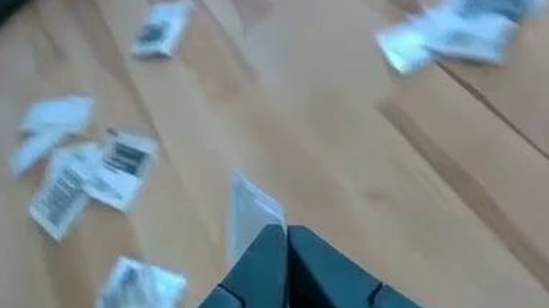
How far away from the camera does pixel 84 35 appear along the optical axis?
0.46 metres

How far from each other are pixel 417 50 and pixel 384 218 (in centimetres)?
11.0

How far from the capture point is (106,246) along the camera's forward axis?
1.072 feet

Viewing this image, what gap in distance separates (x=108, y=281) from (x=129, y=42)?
21.9 centimetres

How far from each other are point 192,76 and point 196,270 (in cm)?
15.8

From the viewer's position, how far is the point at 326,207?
27.4 cm

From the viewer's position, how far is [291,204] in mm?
284

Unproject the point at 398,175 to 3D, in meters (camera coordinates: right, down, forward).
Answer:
(0.068, 0.012, 0.265)

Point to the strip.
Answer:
(253, 214)

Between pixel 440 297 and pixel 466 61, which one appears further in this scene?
pixel 466 61

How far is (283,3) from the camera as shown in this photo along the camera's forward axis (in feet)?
1.20

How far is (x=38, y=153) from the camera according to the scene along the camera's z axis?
0.40 m

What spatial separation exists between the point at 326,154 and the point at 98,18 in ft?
1.00

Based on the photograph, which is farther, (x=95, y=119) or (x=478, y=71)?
(x=95, y=119)

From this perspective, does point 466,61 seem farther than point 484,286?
Yes

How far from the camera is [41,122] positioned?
1.390ft

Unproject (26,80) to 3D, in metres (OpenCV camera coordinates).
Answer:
(-0.253, -0.075, 0.470)

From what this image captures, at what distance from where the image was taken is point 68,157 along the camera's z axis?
15.07 inches
